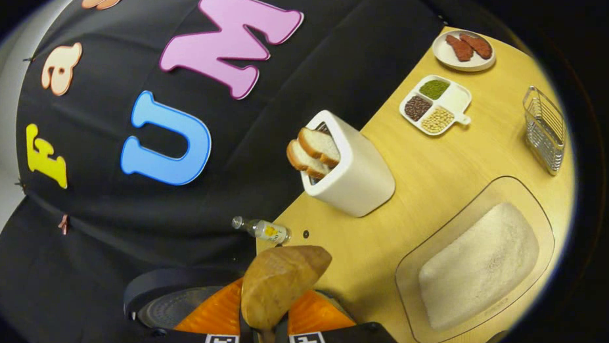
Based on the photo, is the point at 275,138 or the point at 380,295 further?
the point at 275,138

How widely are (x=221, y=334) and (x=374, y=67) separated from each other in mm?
744

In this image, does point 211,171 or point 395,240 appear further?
point 211,171

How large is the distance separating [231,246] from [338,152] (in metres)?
0.721

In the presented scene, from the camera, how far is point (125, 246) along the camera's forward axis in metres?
0.628

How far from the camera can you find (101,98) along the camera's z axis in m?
0.361

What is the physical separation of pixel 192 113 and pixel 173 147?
0.135 metres

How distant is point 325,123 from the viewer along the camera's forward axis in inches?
18.66

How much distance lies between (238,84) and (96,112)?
461mm

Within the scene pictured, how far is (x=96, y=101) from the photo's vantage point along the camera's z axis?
1.168 feet

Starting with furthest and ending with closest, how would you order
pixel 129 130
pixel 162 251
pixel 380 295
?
pixel 162 251, pixel 129 130, pixel 380 295

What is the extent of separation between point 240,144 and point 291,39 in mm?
393

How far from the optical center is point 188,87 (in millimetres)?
466

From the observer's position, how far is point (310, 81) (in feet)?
1.833

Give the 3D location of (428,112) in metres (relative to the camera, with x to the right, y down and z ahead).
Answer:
(0.301, -0.160, 0.415)

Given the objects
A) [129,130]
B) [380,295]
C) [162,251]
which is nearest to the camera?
[380,295]

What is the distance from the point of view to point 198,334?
49 millimetres

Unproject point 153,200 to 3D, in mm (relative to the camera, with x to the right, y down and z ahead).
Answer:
(-544, 113, 613)

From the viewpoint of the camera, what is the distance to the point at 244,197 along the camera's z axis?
0.716 meters

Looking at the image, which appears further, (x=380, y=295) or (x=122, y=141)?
(x=122, y=141)

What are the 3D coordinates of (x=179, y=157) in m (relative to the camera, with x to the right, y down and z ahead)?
(-0.377, -0.055, 0.556)

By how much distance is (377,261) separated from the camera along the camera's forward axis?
38.1 centimetres

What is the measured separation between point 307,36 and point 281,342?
0.663 metres
